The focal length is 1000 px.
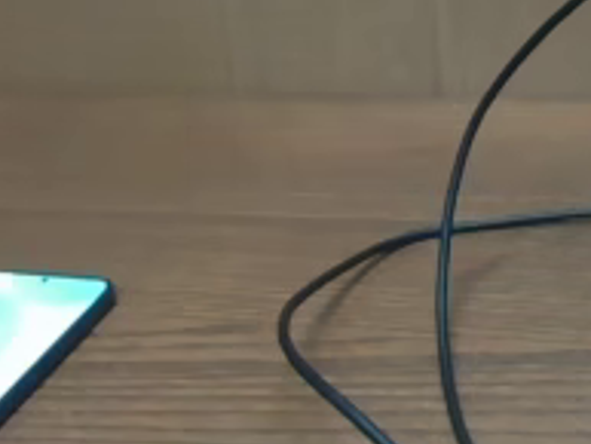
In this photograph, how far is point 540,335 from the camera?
0.41 metres

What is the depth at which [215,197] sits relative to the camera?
0.57m

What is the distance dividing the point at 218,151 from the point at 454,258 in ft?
0.66

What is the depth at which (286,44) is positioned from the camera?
0.67 metres

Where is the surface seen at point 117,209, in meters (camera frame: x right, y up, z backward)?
(-0.094, 0.008, -0.573)

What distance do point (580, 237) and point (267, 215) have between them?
0.549ft

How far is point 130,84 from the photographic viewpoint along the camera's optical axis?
2.403 ft

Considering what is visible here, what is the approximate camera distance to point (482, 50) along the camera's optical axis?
24.54 inches

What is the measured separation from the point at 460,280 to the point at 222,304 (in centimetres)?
11.0

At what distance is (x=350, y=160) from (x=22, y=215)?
18.4cm

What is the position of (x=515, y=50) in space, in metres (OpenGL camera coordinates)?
(0.141, 0.109, -0.615)

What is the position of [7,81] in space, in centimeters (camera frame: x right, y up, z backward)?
(-20.7, 10.5, -77.0)

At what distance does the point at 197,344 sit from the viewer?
1.477ft

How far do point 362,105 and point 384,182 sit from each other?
115 mm

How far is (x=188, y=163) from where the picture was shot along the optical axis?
61.1 centimetres

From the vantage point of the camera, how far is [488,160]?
1.820 feet

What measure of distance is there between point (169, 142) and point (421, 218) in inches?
7.83

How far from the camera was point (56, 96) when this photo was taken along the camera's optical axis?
0.74 metres
